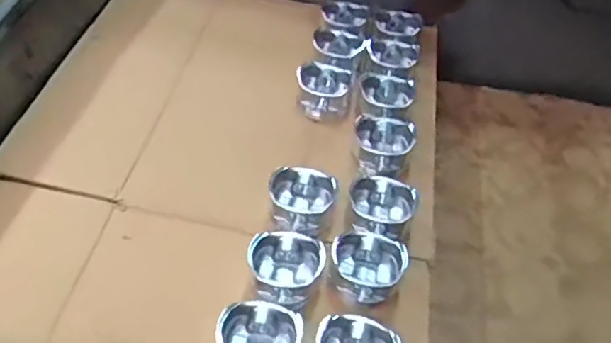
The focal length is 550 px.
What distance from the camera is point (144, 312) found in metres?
0.56

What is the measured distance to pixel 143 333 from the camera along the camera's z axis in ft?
1.78

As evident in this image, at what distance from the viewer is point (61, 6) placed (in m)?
0.75

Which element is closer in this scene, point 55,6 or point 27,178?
point 27,178

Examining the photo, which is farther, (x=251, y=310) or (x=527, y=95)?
(x=527, y=95)

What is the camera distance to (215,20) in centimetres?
88.1

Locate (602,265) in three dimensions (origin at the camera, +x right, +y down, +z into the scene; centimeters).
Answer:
(39.3, 12.4, 72.9)

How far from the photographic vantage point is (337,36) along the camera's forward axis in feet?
2.61

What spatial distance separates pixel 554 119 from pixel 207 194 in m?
0.58

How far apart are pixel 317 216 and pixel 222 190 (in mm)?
189

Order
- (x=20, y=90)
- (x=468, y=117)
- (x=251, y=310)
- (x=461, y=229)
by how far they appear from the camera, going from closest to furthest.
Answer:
(x=251, y=310) < (x=20, y=90) < (x=461, y=229) < (x=468, y=117)

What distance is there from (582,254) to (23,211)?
0.71 m

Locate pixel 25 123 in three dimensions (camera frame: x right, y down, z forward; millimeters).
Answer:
(-344, -59, 677)

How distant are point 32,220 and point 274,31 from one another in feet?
1.43

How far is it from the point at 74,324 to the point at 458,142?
618 mm

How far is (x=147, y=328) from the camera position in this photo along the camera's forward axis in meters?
0.55

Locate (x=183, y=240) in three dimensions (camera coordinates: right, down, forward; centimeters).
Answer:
(-13.4, 7.6, 60.2)

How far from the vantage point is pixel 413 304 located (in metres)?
0.57

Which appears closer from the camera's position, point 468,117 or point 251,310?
point 251,310

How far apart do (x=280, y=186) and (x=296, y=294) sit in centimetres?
13.6

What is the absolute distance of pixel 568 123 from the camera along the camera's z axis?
0.90m

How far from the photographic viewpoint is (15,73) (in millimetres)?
676

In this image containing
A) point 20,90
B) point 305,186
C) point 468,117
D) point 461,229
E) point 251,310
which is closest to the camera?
point 251,310
